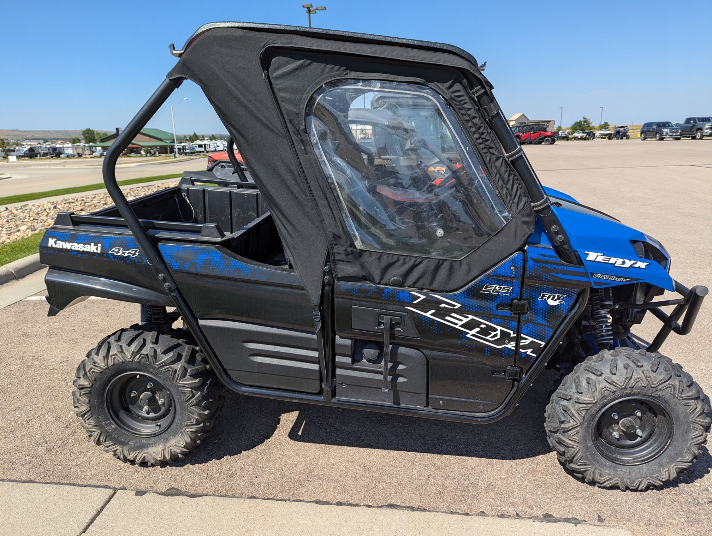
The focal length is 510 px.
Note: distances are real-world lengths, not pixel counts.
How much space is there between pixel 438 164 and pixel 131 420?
2.35 meters

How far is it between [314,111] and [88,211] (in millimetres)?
9654

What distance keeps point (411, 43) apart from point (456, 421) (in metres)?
1.89

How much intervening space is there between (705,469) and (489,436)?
1210mm

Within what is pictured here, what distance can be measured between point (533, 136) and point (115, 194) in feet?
144

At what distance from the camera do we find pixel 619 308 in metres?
2.97

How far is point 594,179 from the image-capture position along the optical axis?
15.9m

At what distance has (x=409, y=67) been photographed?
7.36ft

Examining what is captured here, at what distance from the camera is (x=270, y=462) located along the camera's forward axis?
9.91 feet

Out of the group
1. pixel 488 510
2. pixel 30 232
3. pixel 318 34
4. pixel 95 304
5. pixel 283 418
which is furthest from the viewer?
pixel 30 232

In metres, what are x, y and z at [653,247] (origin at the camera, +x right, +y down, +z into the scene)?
(1.73, -0.12, 2.96)

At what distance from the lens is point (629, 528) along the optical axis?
2537 millimetres

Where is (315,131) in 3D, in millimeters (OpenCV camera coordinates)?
(-193, -644, 2395)

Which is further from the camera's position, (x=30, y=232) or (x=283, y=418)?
(x=30, y=232)

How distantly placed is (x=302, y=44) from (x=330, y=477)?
2.28m

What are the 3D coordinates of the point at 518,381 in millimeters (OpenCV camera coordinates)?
(861, 602, 2691)

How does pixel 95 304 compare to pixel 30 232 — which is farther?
pixel 30 232

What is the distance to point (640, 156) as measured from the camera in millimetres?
24891

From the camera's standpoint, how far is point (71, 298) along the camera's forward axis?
2928 millimetres

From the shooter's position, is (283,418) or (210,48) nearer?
(210,48)

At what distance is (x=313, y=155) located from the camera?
2.42 meters

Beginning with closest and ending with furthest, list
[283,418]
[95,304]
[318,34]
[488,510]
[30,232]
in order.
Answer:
[318,34], [488,510], [283,418], [95,304], [30,232]

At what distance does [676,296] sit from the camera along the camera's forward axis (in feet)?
18.3
